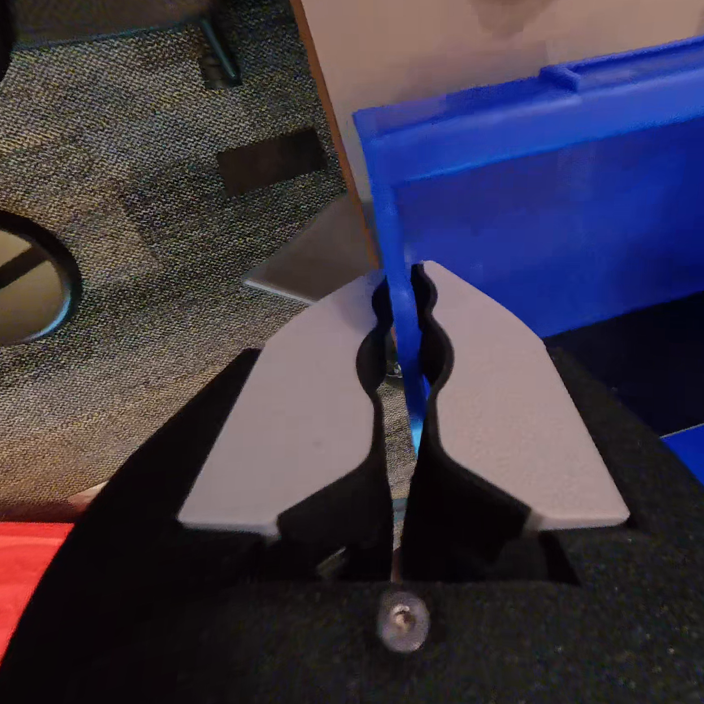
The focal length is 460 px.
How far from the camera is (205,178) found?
0.834 metres

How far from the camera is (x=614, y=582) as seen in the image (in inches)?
2.19

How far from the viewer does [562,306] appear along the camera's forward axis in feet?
0.756

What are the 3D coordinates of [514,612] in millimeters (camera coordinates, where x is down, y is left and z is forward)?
(28, -18, 51)

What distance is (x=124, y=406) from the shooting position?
40.88 inches

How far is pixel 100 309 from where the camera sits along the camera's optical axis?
0.926m

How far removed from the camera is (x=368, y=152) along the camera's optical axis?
101 mm

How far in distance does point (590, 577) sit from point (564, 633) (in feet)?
0.034

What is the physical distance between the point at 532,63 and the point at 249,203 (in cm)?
74.2

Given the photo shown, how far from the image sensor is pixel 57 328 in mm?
911

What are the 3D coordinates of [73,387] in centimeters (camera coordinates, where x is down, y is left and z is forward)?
(5.8, 53.7, 99.5)

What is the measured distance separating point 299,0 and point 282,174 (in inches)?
28.11

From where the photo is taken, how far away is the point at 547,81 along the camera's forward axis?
116 mm

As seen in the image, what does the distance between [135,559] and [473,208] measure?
0.172 metres

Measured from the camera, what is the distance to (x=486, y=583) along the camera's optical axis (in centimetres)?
5.5

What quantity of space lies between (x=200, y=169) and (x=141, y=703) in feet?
2.923

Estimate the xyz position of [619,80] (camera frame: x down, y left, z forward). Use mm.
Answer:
(-69, -68, 100)
